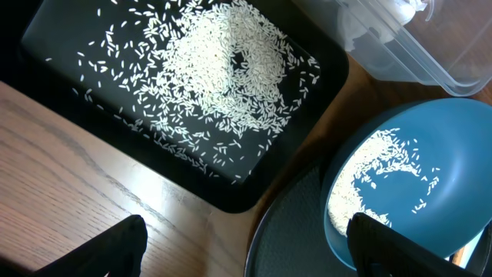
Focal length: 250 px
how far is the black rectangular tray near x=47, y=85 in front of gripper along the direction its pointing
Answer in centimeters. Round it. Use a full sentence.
Measured along the approach axis, the fingertips are short of the black rectangular tray near x=47, y=85 by 16 centimeters.
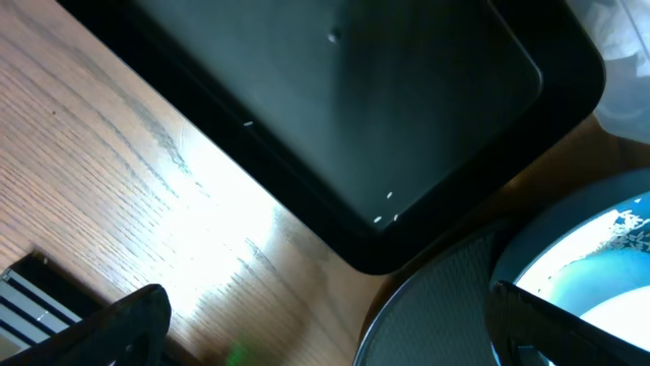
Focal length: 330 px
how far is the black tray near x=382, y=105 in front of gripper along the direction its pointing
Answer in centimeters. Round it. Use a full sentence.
Measured along the approach axis, the fingertips are short of the black tray near x=382, y=105 by 16 centimeters.
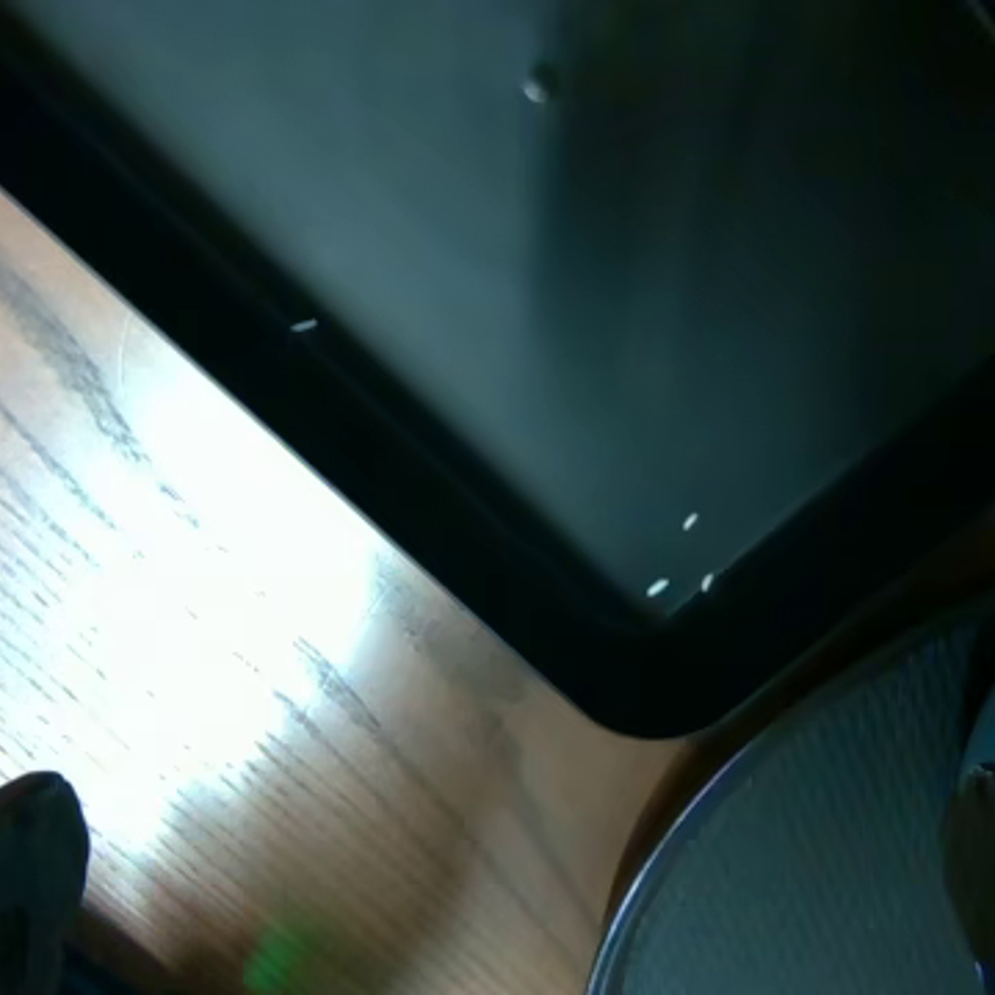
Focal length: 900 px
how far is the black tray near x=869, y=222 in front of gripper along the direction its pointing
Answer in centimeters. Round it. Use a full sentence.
Measured along the approach axis, the fingertips are short of the black tray near x=869, y=222 by 16 centimeters.
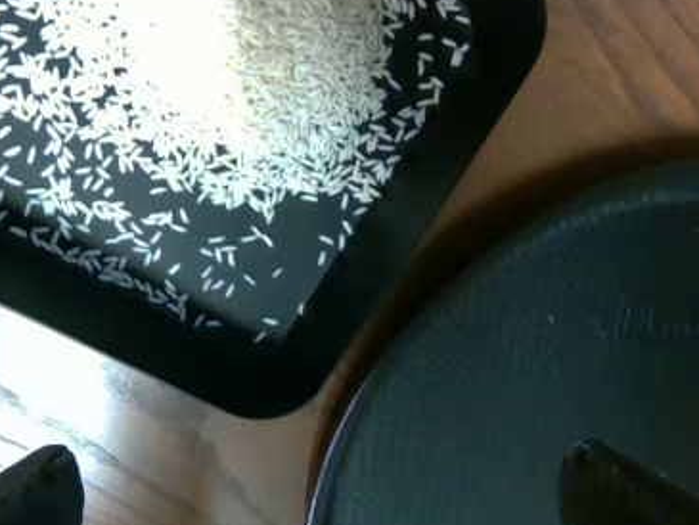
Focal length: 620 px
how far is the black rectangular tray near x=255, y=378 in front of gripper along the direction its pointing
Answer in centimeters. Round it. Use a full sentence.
Measured along the approach axis, the fingertips are short of the black rectangular tray near x=255, y=378 by 13 centimeters.
